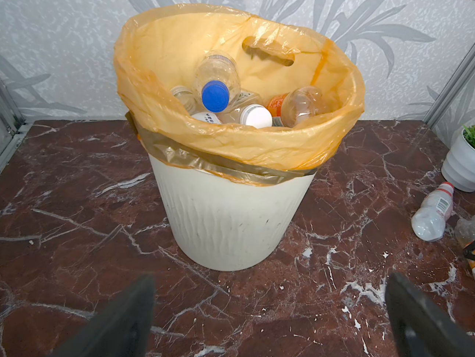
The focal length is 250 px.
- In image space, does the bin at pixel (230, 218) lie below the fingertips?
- no
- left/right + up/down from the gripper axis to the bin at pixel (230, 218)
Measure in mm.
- 45 millimetres left and 112 millimetres down
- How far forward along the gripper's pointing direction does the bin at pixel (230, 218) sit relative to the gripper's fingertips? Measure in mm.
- 159 millimetres
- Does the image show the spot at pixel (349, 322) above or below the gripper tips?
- below
